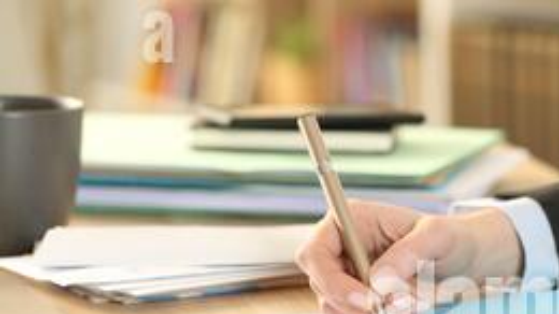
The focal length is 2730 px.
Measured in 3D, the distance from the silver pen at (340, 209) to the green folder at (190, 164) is 0.39 m.
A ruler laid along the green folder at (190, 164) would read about 0.29 m.
